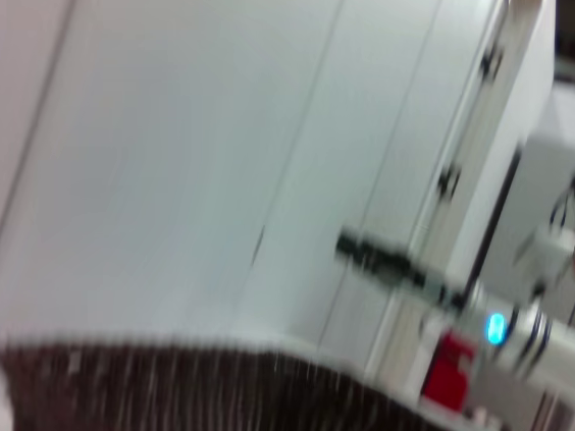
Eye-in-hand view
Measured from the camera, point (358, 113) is 39.4 in away.
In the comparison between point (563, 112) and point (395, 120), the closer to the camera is point (395, 120).
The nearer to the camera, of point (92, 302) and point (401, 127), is point (92, 302).
